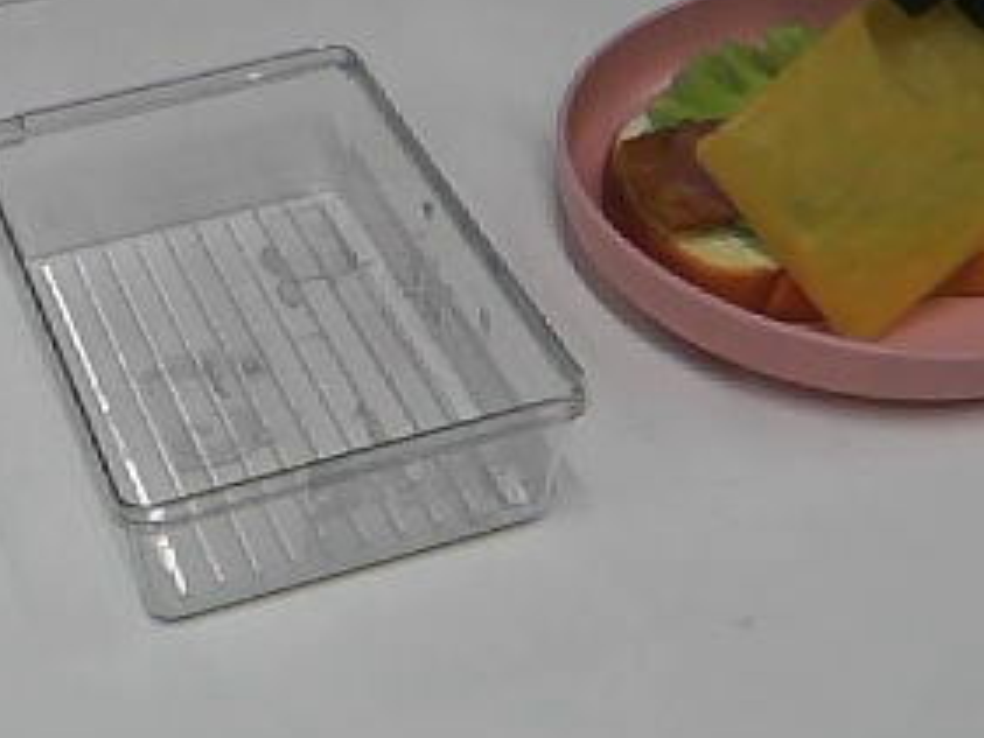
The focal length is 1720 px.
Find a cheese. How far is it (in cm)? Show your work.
Position in the image: (905, 138)
Edges: (807, 54), (971, 250)
Apparent size = sqrt((971 - 807)**2 + (250 - 54)**2) = 256 px
True size ~ 7.8 cm
Distance from the camera = focal length * true size / apparent size = 1720 * 7.8 / 256 = 52.4 cm
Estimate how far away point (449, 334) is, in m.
0.543
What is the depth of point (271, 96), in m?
0.577
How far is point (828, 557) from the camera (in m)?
0.484
